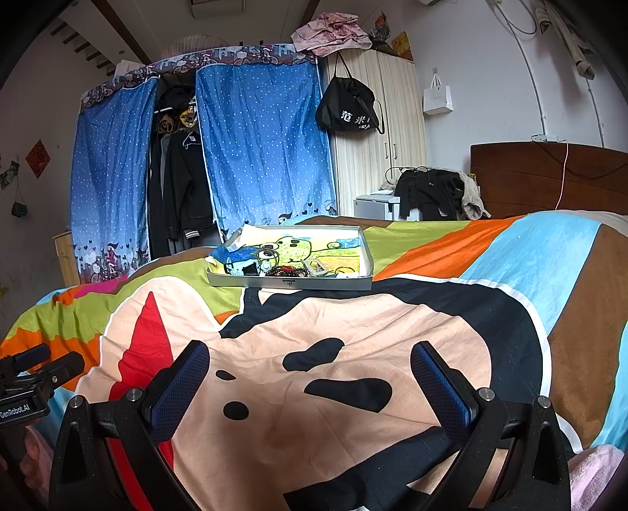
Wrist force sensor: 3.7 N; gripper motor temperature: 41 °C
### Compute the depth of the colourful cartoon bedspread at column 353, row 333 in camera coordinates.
Approx. 38.3 cm.

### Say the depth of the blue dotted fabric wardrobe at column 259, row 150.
Approx. 113.8 cm.

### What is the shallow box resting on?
The shallow box is on the colourful bedspread.

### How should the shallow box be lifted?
Keep it level so nothing spills.

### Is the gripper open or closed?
The gripper is open.

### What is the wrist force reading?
3.7 N

